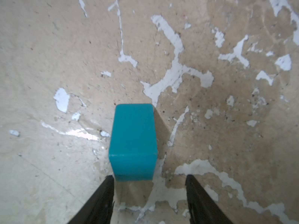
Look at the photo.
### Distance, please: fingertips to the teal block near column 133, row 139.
3.7 centimeters.

